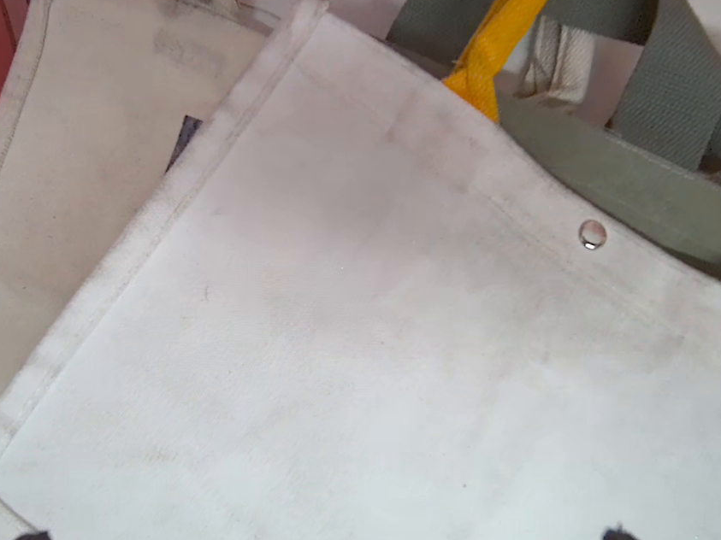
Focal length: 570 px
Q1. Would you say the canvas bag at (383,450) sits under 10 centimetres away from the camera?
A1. no

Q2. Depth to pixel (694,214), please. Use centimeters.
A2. 24.3

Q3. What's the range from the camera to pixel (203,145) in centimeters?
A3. 22.1

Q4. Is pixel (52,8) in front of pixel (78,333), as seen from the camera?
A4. no

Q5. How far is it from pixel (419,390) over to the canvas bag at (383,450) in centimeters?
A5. 2.6

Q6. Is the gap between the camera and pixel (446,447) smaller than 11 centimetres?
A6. no

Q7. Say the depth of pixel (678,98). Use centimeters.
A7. 25.4

